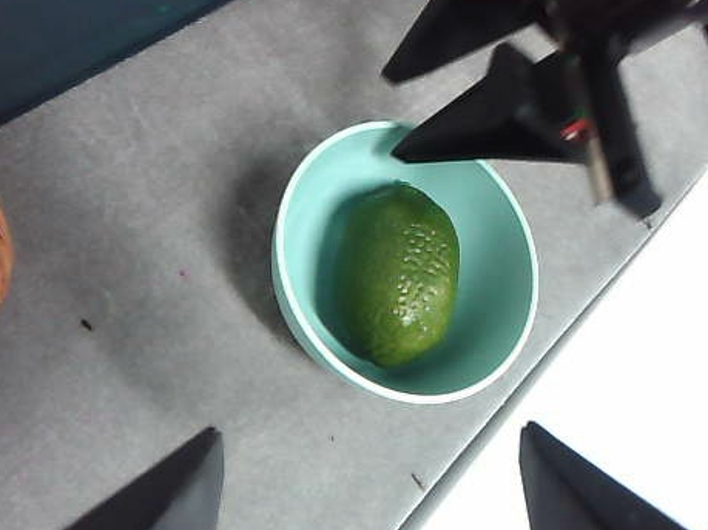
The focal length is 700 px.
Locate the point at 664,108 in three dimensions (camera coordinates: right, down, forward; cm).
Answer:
(20.4, -10.3, 46.0)

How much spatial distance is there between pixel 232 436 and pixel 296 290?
0.225 ft

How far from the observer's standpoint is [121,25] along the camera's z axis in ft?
1.065

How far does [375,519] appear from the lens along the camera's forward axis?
308 mm

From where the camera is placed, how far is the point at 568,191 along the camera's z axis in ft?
1.335

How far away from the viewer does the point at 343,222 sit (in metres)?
0.327

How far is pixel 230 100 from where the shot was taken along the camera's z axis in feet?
1.106

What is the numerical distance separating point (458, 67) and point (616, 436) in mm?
223

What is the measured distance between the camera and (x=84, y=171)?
0.300 m

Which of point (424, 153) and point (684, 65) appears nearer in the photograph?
point (424, 153)

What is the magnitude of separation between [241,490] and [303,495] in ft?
0.088

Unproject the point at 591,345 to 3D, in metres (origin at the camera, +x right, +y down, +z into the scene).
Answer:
(0.131, 0.045, 0.382)

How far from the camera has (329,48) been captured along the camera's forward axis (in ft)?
1.210

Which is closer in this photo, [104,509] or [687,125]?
[104,509]

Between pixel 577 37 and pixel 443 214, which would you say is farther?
pixel 443 214

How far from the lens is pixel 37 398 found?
27.0 cm

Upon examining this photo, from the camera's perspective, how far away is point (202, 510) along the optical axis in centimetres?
10.9

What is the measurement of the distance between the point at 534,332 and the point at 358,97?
0.155 meters

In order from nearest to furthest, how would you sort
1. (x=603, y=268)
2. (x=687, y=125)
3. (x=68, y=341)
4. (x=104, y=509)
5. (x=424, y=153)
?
(x=104, y=509) < (x=68, y=341) < (x=424, y=153) < (x=603, y=268) < (x=687, y=125)

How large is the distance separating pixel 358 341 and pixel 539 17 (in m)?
0.150

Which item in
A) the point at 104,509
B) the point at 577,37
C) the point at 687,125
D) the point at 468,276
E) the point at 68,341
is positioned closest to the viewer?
the point at 104,509

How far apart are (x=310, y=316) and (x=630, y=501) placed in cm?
23.0

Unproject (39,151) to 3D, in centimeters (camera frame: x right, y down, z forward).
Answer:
(-13.0, -4.7, 29.5)
